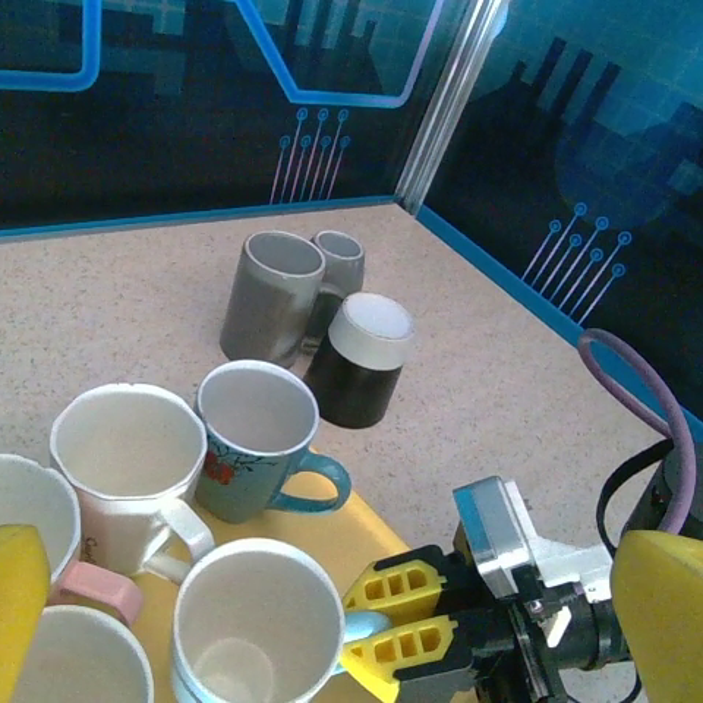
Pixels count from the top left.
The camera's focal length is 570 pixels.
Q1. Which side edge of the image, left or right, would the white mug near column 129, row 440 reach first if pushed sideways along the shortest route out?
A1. left

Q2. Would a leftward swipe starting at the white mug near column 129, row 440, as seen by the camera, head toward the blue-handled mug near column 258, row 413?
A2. no

